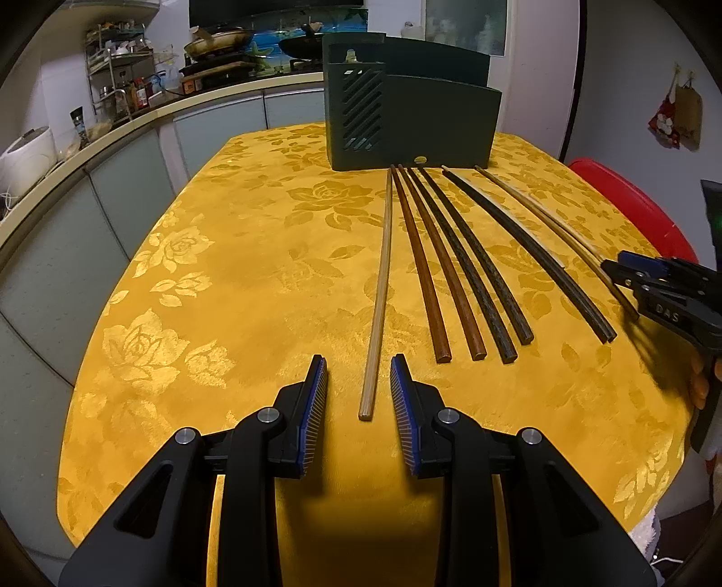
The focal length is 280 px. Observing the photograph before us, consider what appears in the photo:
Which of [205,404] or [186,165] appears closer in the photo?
[205,404]

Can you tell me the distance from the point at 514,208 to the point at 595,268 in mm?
105

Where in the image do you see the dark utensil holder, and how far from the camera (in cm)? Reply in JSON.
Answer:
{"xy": [413, 122], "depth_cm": 25.8}

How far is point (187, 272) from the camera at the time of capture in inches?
7.01

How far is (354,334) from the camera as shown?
143mm

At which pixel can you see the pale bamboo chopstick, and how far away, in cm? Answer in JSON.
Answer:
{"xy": [381, 289], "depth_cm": 16.5}

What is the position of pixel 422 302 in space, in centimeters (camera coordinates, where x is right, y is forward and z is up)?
(3.7, 15.9, -0.4)

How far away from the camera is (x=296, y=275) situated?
174 mm

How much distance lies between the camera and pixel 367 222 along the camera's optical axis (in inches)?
8.49

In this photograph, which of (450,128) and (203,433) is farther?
(450,128)

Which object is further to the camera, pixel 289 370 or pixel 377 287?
pixel 377 287

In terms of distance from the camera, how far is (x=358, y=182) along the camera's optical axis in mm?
268

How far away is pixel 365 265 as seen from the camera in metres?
0.180

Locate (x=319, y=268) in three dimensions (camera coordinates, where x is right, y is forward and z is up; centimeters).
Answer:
(-2.5, 17.8, 1.8)

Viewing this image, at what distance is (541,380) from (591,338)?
0.062 meters

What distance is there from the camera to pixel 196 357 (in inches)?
5.15

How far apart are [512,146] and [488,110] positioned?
24.7 centimetres

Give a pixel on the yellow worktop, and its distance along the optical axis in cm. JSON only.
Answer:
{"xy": [252, 253], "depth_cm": 19.1}

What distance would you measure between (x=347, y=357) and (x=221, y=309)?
83mm

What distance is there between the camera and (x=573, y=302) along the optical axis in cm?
15.6
